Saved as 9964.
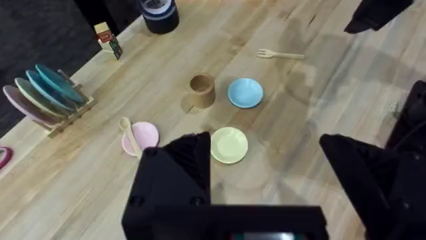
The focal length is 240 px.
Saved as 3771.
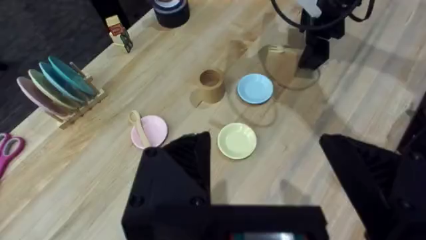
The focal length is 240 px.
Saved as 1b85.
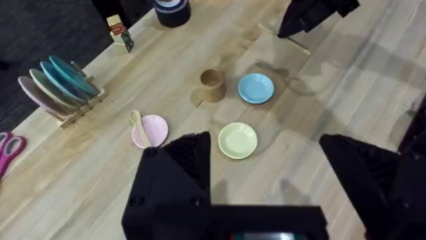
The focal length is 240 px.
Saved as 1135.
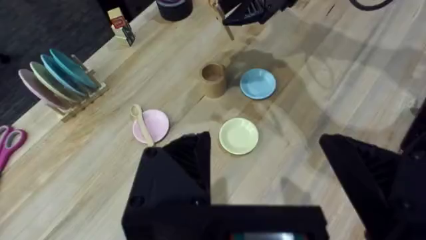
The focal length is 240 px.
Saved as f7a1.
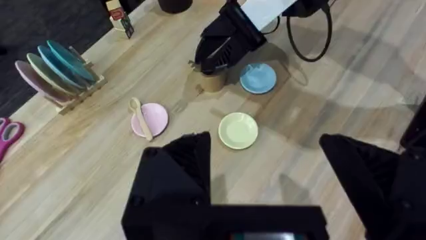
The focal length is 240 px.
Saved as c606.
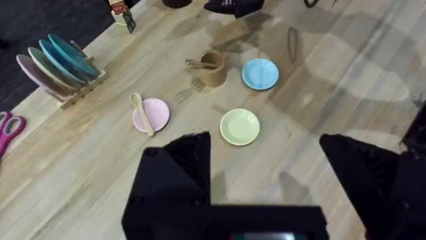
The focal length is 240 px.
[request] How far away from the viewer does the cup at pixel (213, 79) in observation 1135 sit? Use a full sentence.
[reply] The range from the camera to the cup at pixel (213, 79) in observation 1135 is 53.7 cm.
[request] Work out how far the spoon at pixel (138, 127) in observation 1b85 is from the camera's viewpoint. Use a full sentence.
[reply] The spoon at pixel (138, 127) in observation 1b85 has a depth from the camera of 53.9 cm.
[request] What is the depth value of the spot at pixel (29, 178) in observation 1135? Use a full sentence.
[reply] From the lens, the spot at pixel (29, 178) in observation 1135 is about 50.9 cm away.
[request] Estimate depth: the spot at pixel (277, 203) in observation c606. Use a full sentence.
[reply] The spot at pixel (277, 203) in observation c606 is at a depth of 44.2 cm.
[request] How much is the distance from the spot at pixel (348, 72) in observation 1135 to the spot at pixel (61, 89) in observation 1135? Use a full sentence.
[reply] The 3D distance between the spot at pixel (348, 72) in observation 1135 and the spot at pixel (61, 89) in observation 1135 comes to 61.4 cm.
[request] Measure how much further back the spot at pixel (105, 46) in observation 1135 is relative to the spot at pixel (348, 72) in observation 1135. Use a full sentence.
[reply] Along the optical axis, the spot at pixel (105, 46) in observation 1135 lies beyond the spot at pixel (348, 72) in observation 1135 by 9.8 cm.
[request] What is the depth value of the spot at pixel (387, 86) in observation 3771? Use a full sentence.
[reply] The scene depth at the spot at pixel (387, 86) in observation 3771 is 53.1 cm.
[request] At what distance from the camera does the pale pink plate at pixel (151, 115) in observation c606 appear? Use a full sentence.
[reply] As far as I can tell, the pale pink plate at pixel (151, 115) in observation c606 is 52.2 cm from the camera.
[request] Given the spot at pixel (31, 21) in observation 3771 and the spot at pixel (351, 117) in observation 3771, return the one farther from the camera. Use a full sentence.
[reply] When the spot at pixel (31, 21) in observation 3771 and the spot at pixel (351, 117) in observation 3771 are compared by camera distance, the farther is the spot at pixel (31, 21) in observation 3771.
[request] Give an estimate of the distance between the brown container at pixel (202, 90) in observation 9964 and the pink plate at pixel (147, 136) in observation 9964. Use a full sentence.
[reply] Measured in 3D, the distance from the brown container at pixel (202, 90) in observation 9964 to the pink plate at pixel (147, 136) in observation 9964 is 15.6 cm.
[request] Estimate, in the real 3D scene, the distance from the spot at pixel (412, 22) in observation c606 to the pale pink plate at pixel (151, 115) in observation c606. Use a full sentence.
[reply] The distance from the spot at pixel (412, 22) in observation c606 to the pale pink plate at pixel (151, 115) in observation c606 is 63.4 cm.
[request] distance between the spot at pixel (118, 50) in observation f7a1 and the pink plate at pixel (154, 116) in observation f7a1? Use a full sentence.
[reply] The segment joining the spot at pixel (118, 50) in observation f7a1 and the pink plate at pixel (154, 116) in observation f7a1 has a length of 22.0 cm.
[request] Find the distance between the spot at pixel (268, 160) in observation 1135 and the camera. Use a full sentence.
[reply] The estimated depth of the spot at pixel (268, 160) in observation 1135 from the camera is 47.9 cm.
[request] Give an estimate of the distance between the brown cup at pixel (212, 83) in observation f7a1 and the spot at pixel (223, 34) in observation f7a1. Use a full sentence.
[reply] The distance of the brown cup at pixel (212, 83) in observation f7a1 from the spot at pixel (223, 34) in observation f7a1 is about 10.5 cm.
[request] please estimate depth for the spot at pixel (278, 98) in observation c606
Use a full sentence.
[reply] From the lens, the spot at pixel (278, 98) in observation c606 is about 51.7 cm away.
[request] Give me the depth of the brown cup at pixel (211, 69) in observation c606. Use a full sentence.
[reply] Measured from the camera, the brown cup at pixel (211, 69) in observation c606 is 52.5 cm away.
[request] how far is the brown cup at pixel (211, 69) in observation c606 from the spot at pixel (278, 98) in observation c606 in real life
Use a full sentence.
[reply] The direct distance between the spot at pixel (278, 98) in observation c606 and the brown cup at pixel (211, 69) in observation c606 works out to 15.6 cm.
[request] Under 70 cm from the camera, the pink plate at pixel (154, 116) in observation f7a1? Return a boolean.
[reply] True
